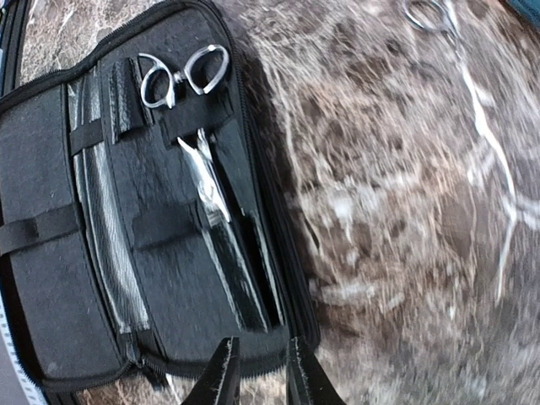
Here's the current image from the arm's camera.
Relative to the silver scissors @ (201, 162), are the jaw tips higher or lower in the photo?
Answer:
lower
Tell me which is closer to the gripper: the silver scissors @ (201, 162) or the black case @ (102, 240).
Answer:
silver scissors
